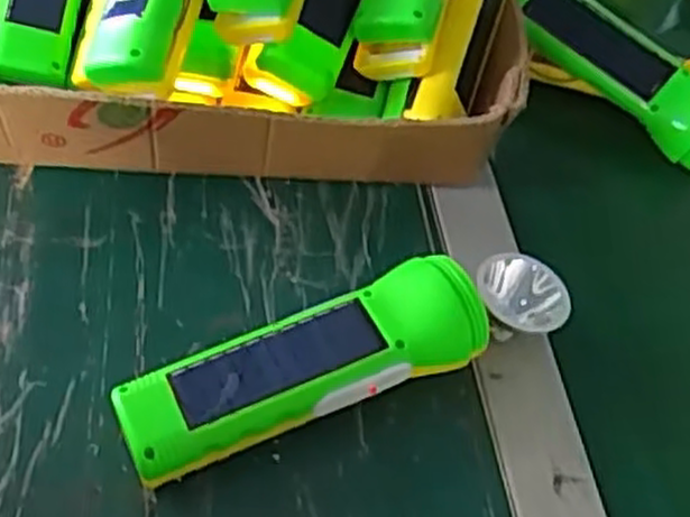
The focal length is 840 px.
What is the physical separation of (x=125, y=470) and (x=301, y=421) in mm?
79

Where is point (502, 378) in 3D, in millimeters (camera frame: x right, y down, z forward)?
(73, 57, 420)

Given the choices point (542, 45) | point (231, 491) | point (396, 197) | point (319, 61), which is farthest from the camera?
point (542, 45)

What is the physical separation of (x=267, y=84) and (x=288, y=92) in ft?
0.039

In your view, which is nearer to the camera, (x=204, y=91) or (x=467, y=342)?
(x=467, y=342)

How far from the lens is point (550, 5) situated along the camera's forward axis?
54.2 centimetres

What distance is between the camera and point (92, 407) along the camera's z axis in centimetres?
37.0

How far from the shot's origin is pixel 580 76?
54.4cm

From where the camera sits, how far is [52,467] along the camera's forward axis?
1.159 feet

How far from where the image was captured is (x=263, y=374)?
359 mm

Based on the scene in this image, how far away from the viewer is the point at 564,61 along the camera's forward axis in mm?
539

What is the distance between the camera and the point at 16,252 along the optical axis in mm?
411

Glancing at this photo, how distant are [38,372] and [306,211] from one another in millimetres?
166

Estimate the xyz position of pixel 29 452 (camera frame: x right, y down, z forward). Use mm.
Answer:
(-138, 86, 356)

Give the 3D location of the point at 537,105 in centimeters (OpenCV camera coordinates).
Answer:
(12.2, -9.9, 56.6)

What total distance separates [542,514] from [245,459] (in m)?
0.129

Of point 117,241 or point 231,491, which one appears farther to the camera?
point 117,241

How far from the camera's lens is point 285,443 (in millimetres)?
375

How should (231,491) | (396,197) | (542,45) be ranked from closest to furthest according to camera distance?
(231,491) → (396,197) → (542,45)

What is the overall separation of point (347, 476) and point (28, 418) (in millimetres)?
144

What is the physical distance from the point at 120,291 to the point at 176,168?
79 mm

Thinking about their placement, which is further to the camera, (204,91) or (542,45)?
(542,45)

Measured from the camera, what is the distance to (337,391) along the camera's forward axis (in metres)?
0.366
